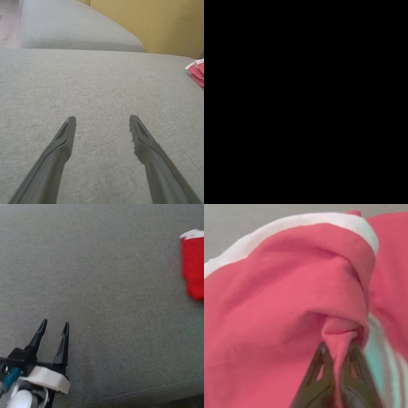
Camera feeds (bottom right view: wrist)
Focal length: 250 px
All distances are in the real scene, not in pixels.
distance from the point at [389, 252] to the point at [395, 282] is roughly three centimetres
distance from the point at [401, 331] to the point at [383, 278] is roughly four centimetres
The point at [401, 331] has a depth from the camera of sixteen centimetres.
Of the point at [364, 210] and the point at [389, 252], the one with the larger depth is the point at [364, 210].
